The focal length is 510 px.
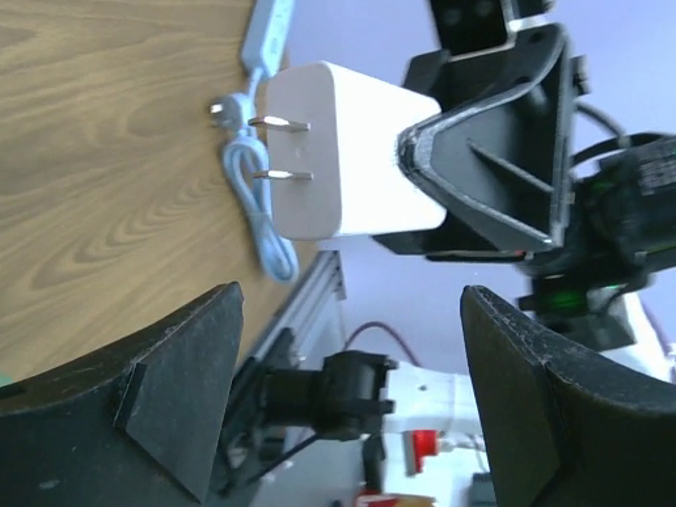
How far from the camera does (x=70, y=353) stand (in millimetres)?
332

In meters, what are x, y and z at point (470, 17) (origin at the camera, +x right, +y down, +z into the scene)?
(0.067, -0.120, 0.252)

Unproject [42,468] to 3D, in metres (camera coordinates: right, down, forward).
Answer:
(-0.035, 0.025, 0.063)

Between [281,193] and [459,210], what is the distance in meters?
0.06

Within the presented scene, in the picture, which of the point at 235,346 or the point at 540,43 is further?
the point at 540,43

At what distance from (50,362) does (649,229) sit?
344mm

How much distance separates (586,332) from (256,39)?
46.8 centimetres

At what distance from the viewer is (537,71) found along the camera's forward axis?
19.2 cm

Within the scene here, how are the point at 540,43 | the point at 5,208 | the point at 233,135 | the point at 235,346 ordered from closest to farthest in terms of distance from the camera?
1. the point at 235,346
2. the point at 540,43
3. the point at 5,208
4. the point at 233,135

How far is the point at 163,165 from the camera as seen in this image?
430 mm

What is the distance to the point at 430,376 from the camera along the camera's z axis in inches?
20.83

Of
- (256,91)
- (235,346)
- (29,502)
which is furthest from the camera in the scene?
(256,91)

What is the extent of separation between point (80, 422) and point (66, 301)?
0.958 ft

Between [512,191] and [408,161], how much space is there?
6.8 centimetres

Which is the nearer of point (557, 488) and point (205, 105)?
point (557, 488)

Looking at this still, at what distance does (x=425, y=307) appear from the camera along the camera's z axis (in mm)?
872

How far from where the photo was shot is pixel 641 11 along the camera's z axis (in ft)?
1.95

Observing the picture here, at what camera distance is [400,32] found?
0.68m

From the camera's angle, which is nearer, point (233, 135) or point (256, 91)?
point (233, 135)

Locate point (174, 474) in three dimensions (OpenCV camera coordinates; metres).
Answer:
(-0.031, 0.043, 0.102)

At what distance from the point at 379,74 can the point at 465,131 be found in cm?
58.5

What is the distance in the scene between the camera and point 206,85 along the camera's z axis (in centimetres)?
50.2

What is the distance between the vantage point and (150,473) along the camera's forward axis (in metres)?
0.09
